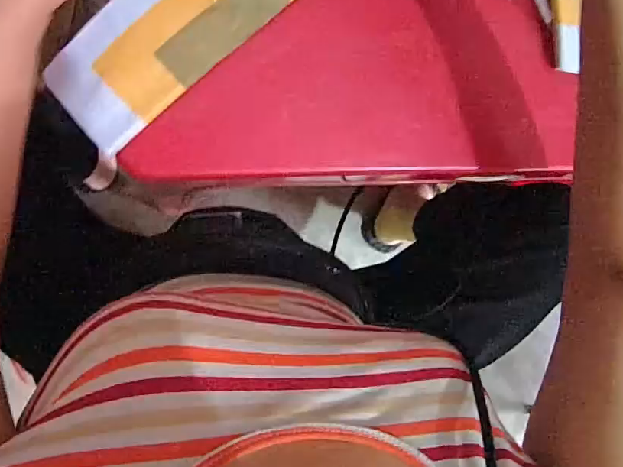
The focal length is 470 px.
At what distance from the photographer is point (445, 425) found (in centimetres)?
21.5

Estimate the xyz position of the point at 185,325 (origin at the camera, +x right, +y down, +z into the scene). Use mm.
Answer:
(-57, 43, 208)

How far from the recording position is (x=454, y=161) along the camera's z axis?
0.36 meters

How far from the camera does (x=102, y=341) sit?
0.642ft

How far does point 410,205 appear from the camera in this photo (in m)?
0.79

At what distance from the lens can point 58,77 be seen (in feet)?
0.94

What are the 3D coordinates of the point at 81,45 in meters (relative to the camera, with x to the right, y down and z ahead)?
(-0.160, -0.135, 0.288)

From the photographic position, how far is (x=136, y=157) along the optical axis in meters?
0.32

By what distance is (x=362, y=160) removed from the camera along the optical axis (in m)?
0.35

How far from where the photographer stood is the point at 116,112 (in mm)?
294

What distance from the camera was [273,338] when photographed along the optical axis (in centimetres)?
21.9
